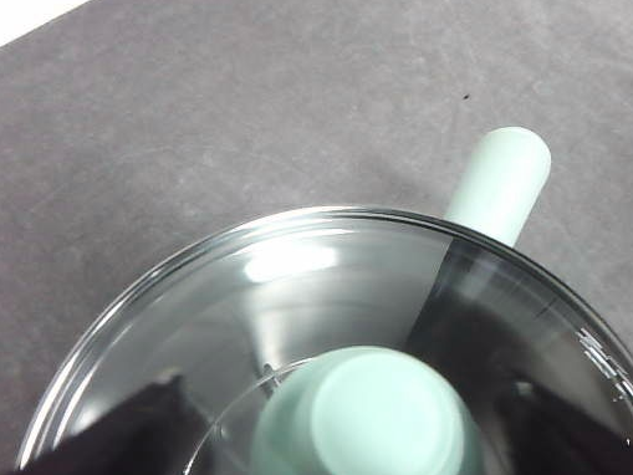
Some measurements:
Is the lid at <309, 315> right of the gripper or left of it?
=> left
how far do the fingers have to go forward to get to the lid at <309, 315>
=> approx. 52 millimetres
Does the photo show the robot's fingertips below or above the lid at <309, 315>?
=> below
